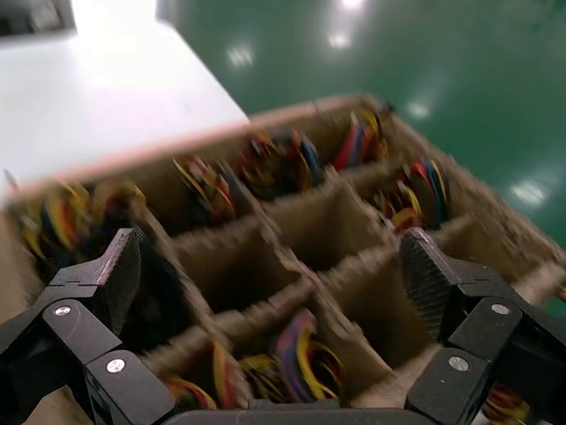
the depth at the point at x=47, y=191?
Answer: 0.287 metres
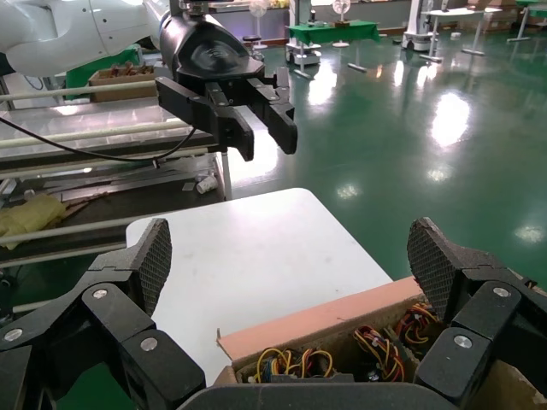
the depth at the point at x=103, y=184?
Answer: 1.685 metres
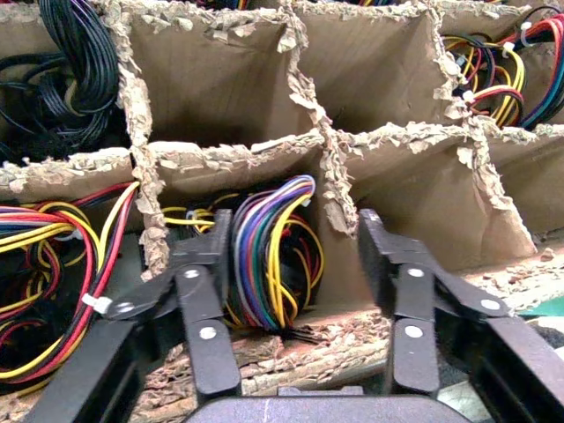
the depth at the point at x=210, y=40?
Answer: 0.208 metres
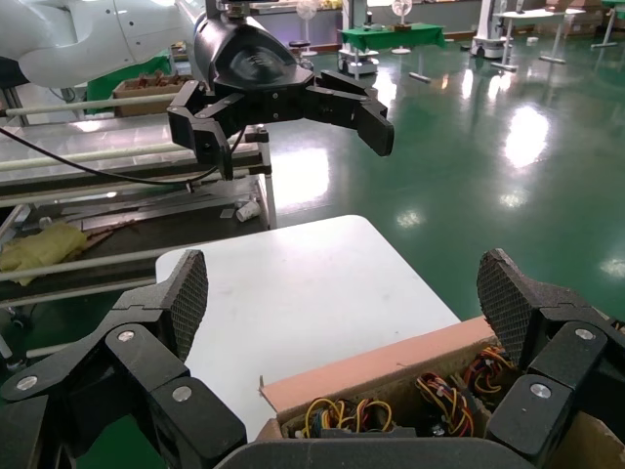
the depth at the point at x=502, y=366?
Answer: 0.432 metres
